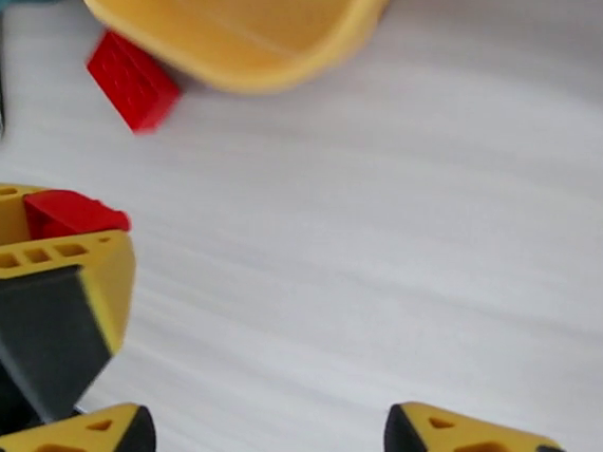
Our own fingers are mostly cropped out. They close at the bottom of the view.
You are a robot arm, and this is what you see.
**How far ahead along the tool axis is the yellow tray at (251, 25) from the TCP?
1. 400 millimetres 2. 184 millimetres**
2.

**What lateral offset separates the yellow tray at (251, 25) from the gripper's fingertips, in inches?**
Left: 0.6 inches

